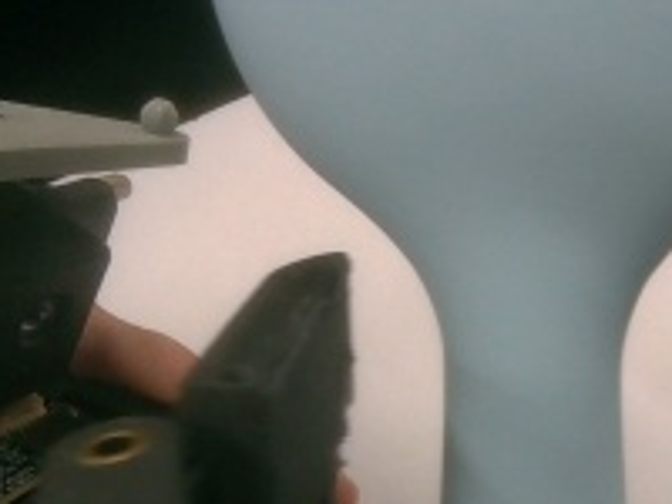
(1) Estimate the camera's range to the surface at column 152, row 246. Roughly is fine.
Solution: 37 centimetres
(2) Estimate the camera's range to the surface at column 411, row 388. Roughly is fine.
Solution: 26 centimetres
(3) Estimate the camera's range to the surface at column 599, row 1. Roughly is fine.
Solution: 7 centimetres
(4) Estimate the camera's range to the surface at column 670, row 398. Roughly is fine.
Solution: 22 centimetres
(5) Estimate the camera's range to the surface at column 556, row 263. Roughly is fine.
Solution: 8 centimetres
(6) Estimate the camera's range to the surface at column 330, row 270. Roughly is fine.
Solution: 9 centimetres
